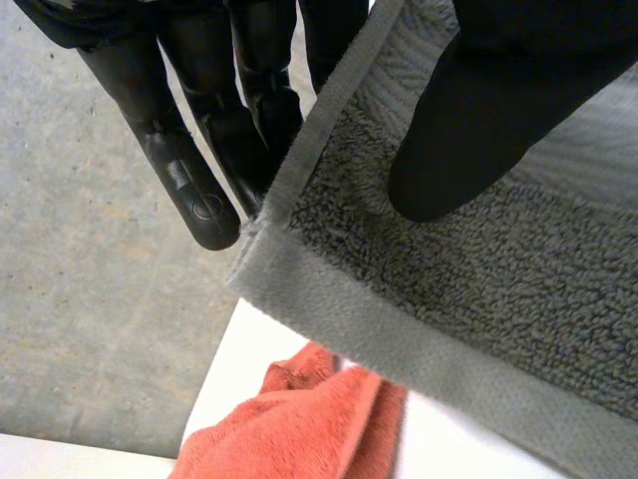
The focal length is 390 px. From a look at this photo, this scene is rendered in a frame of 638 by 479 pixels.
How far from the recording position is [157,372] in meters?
0.530

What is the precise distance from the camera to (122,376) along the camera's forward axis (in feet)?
1.684

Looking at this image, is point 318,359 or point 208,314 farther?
point 208,314

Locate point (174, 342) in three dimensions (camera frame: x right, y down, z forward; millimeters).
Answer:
(-199, 137, 535)

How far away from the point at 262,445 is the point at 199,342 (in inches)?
15.13

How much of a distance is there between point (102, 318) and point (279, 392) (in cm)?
35.2

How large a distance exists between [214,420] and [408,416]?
0.323 m

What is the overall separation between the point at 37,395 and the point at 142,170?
307 mm

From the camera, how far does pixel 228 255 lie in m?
0.550

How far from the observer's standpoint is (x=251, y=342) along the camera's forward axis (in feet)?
1.471

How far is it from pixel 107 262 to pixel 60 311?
0.261 feet

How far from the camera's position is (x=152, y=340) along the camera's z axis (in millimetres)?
523

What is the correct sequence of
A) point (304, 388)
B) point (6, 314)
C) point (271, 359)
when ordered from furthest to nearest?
point (6, 314), point (271, 359), point (304, 388)

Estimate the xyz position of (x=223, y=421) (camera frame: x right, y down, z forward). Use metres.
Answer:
(-0.062, 0.115, 0.250)

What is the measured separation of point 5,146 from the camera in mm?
437

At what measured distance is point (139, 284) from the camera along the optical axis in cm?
50.9

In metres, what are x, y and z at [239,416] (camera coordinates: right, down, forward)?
(-0.051, 0.109, 0.245)

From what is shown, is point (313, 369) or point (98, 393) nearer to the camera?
point (313, 369)

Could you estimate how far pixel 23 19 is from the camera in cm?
43.1

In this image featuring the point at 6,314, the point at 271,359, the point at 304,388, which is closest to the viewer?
the point at 304,388

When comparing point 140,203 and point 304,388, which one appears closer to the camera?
point 304,388

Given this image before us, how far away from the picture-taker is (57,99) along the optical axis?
1.479 ft
